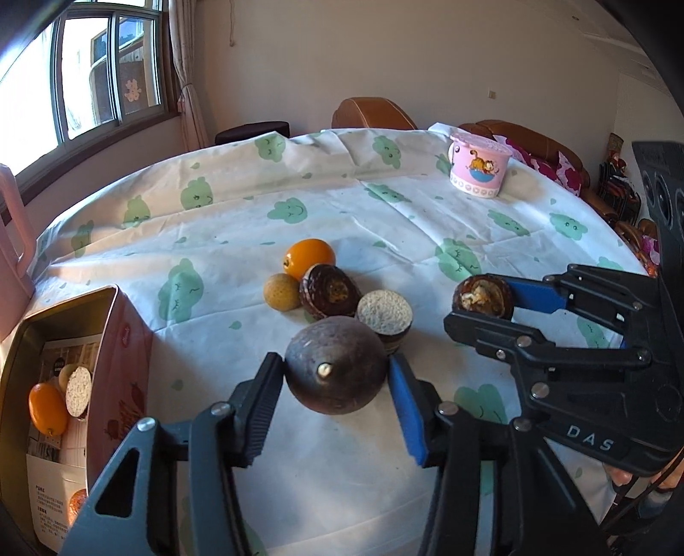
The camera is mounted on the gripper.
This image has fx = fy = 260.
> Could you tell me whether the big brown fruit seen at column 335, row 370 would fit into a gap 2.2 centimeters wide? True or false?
false
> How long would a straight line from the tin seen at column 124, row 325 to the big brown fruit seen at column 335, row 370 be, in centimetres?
roughly 13.3 centimeters
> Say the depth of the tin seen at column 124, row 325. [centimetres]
roughly 12.2 centimeters
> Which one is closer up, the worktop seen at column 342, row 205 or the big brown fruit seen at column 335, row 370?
the big brown fruit
